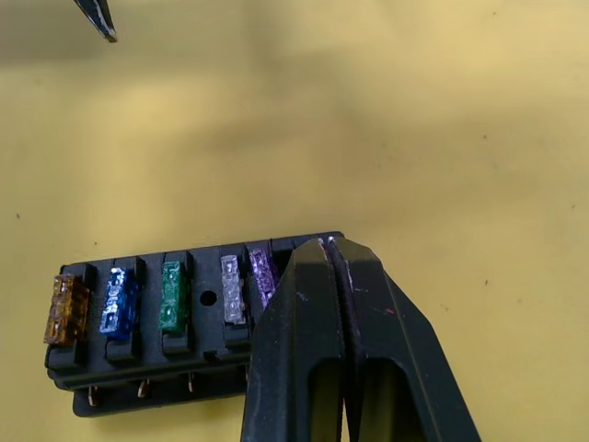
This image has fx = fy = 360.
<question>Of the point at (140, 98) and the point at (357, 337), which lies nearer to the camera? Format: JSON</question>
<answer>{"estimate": "point at (357, 337)"}</answer>
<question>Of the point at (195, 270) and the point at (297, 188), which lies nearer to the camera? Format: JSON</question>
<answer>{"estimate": "point at (195, 270)"}</answer>
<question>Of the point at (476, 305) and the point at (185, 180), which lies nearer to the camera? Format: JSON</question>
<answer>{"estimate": "point at (476, 305)"}</answer>
